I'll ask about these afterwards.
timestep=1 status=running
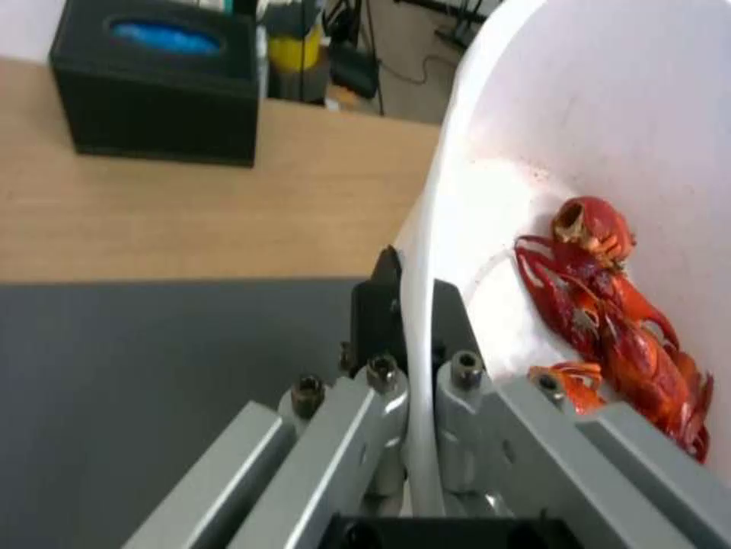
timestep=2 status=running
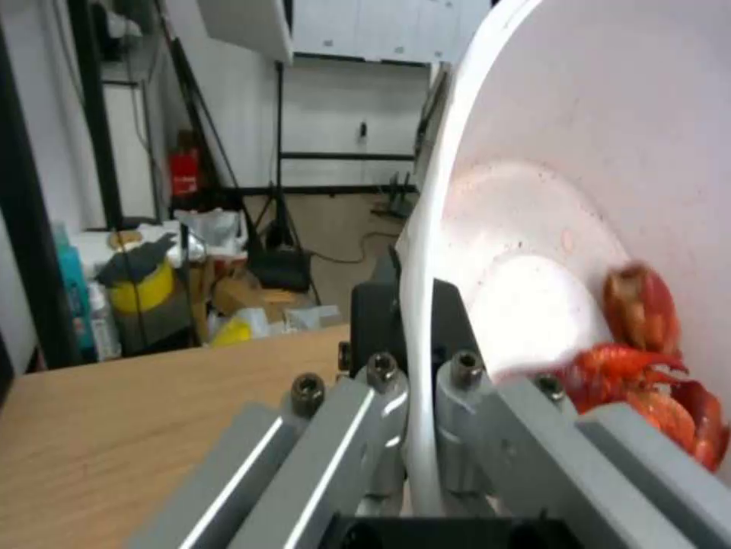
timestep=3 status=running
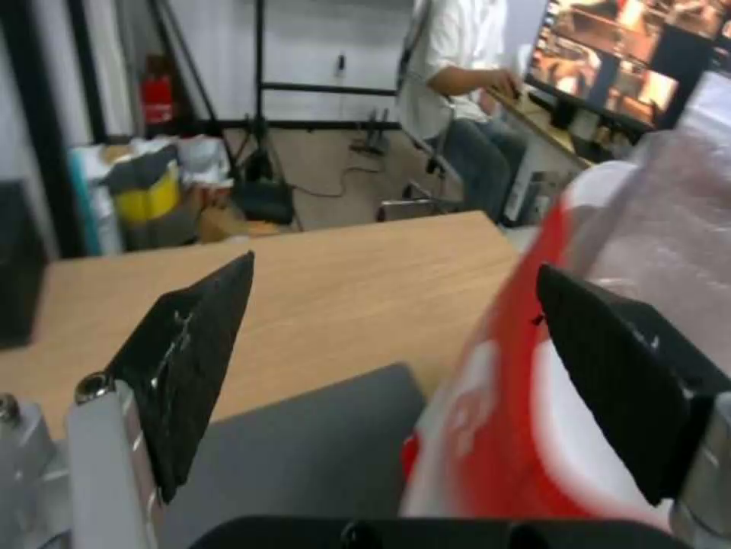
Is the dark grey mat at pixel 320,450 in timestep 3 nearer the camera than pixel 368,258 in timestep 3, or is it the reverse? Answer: The dark grey mat at pixel 320,450 in timestep 3 is closer to the camera.
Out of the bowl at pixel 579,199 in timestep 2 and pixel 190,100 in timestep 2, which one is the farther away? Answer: It's pixel 190,100 in timestep 2.
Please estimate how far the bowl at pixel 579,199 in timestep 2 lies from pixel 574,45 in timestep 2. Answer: They're about 7.3 centimetres apart.
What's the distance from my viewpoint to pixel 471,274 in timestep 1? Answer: The depth is 19.8 centimetres.
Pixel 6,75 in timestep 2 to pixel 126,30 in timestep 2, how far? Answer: I get 141.1 centimetres.
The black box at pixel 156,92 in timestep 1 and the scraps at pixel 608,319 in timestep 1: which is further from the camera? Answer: The black box lies farther out.
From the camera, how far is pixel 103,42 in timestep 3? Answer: 129.0 centimetres or so.
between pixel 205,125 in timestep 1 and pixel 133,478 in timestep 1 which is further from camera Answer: That's pixel 205,125 in timestep 1.
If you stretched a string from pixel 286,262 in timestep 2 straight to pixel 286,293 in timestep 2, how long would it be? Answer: Somewhere around 12.8 centimetres.
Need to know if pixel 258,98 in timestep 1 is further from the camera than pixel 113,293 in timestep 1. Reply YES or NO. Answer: YES
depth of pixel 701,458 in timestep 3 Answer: Somewhere near 7.3 centimetres.
